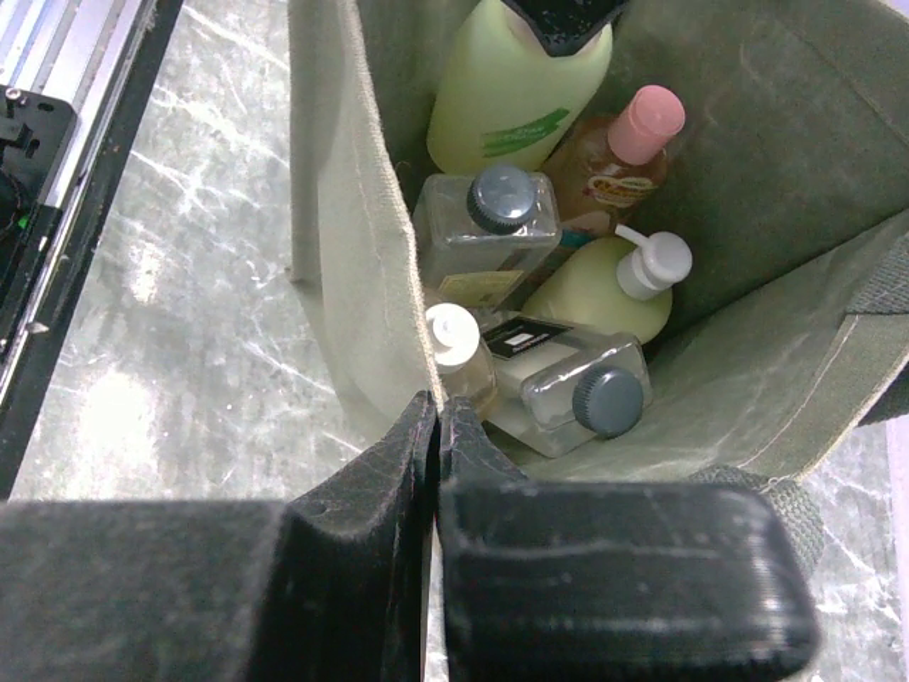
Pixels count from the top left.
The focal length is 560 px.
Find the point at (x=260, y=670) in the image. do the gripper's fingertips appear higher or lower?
Higher.
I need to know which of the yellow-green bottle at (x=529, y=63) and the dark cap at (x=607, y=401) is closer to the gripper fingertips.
The dark cap.
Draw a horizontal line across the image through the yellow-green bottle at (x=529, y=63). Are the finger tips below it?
Yes.
